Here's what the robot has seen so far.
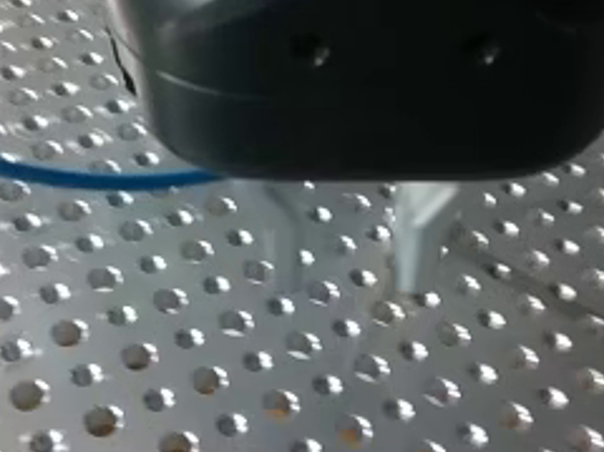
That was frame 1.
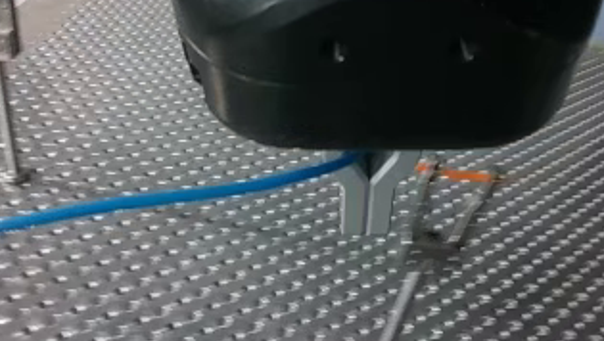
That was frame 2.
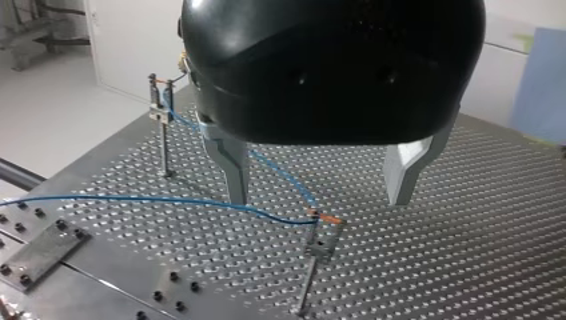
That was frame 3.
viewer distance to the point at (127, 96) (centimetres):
202
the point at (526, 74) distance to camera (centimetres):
114
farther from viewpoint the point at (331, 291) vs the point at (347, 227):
point at (347, 227)
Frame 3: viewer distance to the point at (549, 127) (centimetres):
110
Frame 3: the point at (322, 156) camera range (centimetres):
74
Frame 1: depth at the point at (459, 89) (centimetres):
8
